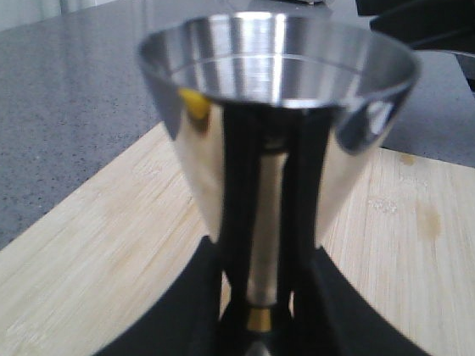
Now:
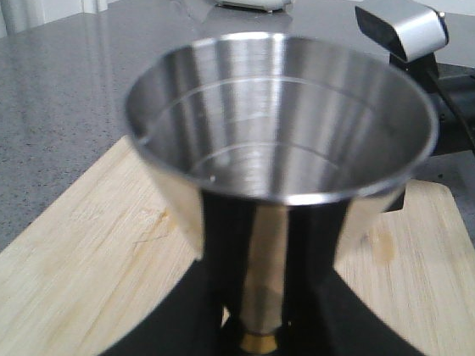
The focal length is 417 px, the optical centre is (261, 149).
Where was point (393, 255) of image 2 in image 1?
[438, 230]
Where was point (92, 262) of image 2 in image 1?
[149, 212]
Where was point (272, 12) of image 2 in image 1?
[313, 4]
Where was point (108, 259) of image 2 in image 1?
[164, 211]
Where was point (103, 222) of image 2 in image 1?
[158, 179]
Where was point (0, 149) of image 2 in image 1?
[59, 113]
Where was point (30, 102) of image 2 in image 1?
[85, 74]
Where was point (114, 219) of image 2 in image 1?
[168, 178]
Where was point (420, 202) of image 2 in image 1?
[465, 184]
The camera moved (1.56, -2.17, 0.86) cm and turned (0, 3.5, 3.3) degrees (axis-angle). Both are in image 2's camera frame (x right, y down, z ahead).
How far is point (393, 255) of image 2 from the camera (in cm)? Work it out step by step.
In image 1: (438, 230)
Lens distortion: small
With the camera's turn undone = (438, 230) rotated by (0, -3.5, -3.3) degrees = (413, 219)
Disparity in y = 219 - 255 = -36 px
Pixels from centre = 219 - 149 = 70 px
Depth = (focal length × move down - pixels from centre × move ahead) / disparity = (417 × (-2.17) - 70 × 0.86) / (-36) = (-904.89 - 60.2) / (-36) = -965.09 / (-36) = 26.8 cm
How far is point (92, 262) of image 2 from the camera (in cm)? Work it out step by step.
In image 1: (149, 212)
Lens distortion: small
With the camera's turn undone = (149, 212) rotated by (0, -3.5, -3.3) degrees = (125, 220)
Disparity in y = 220 - 262 = -42 px
Pixels from centre = 220 - 149 = 71 px
Depth = (focal length × move down - pixels from centre × move ahead) / disparity = (417 × (-2.17) - 71 × 0.86) / (-42) = (-904.89 - 61.06) / (-42) = -965.95 / (-42) = 23.0 cm
